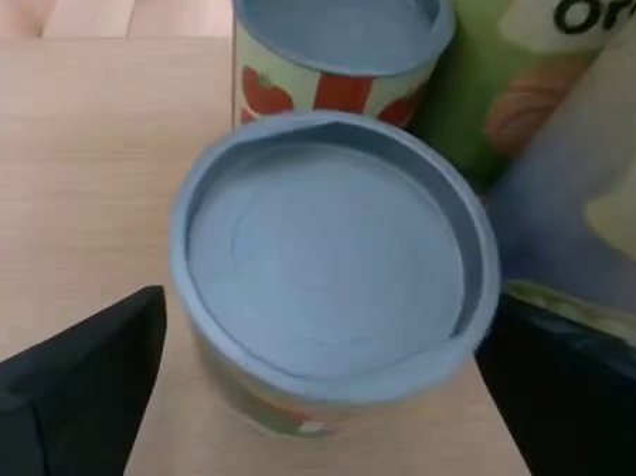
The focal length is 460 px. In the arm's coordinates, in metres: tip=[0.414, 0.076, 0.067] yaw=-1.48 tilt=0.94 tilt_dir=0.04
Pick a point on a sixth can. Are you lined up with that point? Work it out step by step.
Sixth can: pixel (332, 271)
Spot straight below the gripper: (323, 301)
Offset right in the image ≈ -0.002 m
Offset up in the image ≈ -0.005 m (measured parallel to the ground, though from here the point appears above the landing spot)
Image right, in the arm's axes = (cos(yaw), sin(yaw)) = (cos(-1.48), sin(-1.48)) = (0.091, -0.996)
Image up, in the arm's axes = (-sin(yaw), cos(yaw)) = (0.996, 0.091)
Move = offset right × image right + offset up × image up = -0.002 × (0.091, -0.996) + (-0.005) × (0.996, 0.091) = (-0.005, 0.002) m
New position = tip + move = (0.414, 0.076) + (-0.005, 0.002) = (0.409, 0.078) m
Distance to move = √((-0.005)² + 0.002²) = 0.005 m
Lined up (within 0.02 m)? 0.005 < 0.02, so yes
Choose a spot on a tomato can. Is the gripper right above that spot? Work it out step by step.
Tomato can: pixel (339, 37)
Spot straight below the gripper: (323, 301)
Offset right in the image ≈ 0.005 m
Offset up in the image ≈ 0.073 m
Image right, in the arm's axes = (cos(yaw), sin(yaw)) = (cos(-1.48), sin(-1.48)) = (0.091, -0.996)
Image up, in the arm's axes = (-sin(yaw), cos(yaw)) = (0.996, 0.091)
Move = offset right × image right + offset up × image up = 0.005 × (0.091, -0.996) + 0.073 × (0.996, 0.091) = (0.073, 0.002) m
New position = tip + move = (0.414, 0.076) + (0.073, 0.002) = (0.487, 0.078) m
Distance to move = √(0.073² + 0.002²) = 0.073 m
Lined up (within 0.02 m)? 0.073 ≥ 0.02, so no
